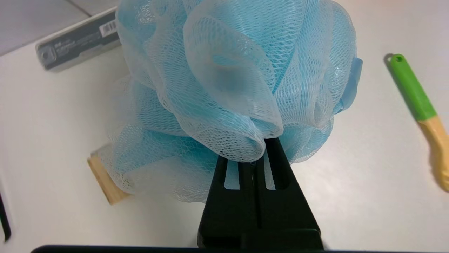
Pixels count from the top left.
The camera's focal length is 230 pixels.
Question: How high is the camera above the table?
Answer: 271 millimetres

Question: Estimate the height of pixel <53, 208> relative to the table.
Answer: 0 millimetres

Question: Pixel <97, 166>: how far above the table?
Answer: 16 millimetres

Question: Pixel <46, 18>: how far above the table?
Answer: 26 millimetres

